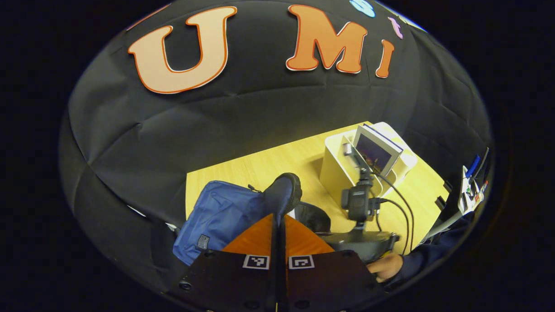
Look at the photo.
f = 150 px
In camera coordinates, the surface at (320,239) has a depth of 8.9 cm.
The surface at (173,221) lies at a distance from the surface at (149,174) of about 34.8 cm.
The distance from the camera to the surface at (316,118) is 62.9 cm.
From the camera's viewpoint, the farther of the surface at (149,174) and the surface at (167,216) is the surface at (167,216).
